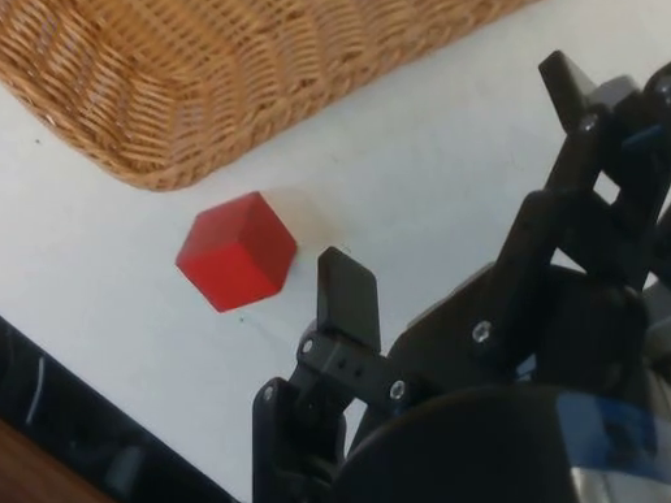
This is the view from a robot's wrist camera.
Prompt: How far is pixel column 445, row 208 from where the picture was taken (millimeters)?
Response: 481 millimeters.

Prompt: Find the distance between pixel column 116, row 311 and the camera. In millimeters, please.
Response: 599 millimeters.

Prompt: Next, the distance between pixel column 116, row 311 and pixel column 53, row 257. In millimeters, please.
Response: 61 millimeters.

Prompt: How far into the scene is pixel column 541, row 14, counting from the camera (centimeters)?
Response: 39.1 centimeters.

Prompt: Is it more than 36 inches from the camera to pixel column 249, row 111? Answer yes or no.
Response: No.

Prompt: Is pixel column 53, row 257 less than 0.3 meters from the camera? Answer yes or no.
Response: No.

